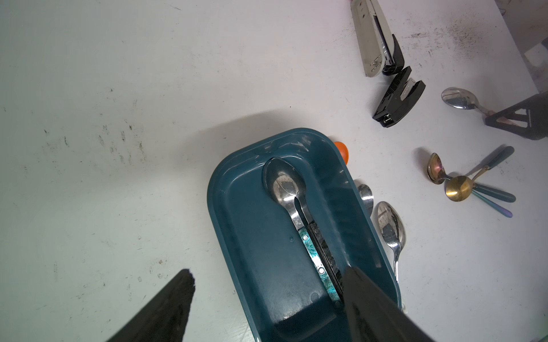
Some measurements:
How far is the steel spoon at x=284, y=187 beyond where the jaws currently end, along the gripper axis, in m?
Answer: 0.160 m ahead.
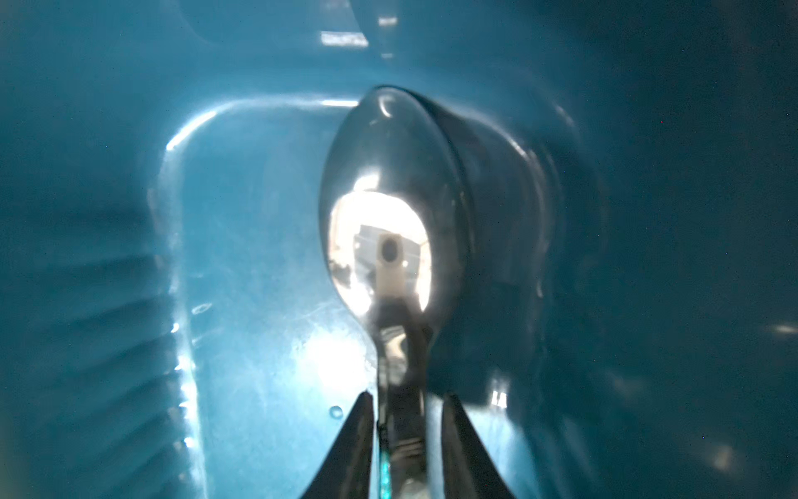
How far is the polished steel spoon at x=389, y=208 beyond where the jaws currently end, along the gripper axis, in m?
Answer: 0.008 m ahead.
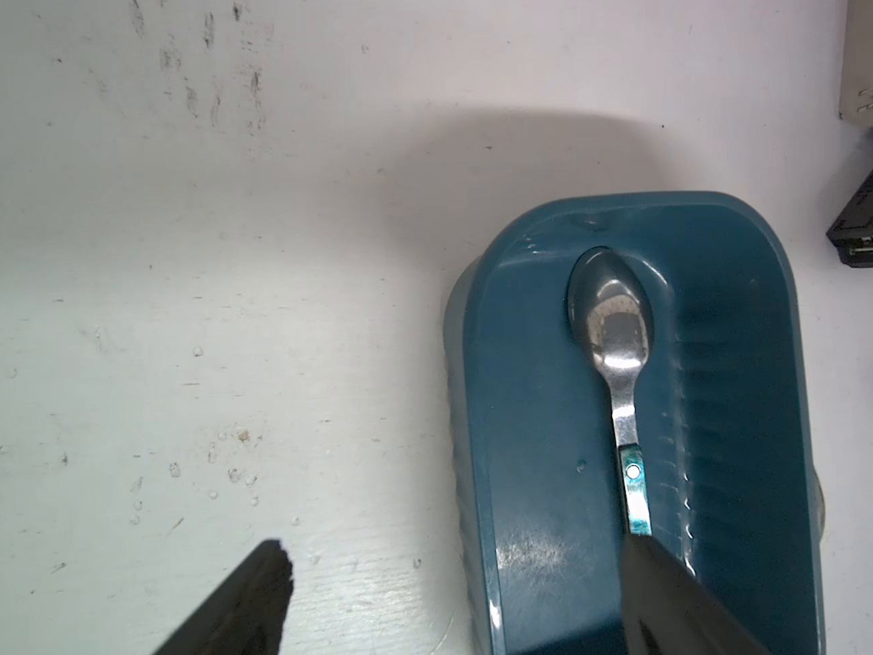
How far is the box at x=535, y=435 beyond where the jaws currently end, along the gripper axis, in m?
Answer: 0.118 m ahead.
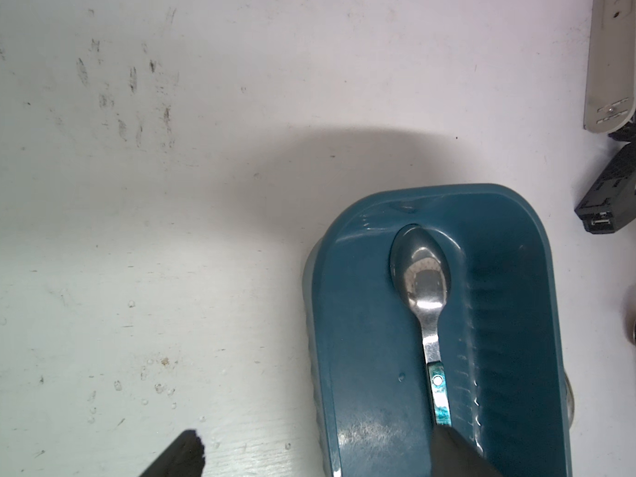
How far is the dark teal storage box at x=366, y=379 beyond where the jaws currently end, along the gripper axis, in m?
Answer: 0.108 m ahead.
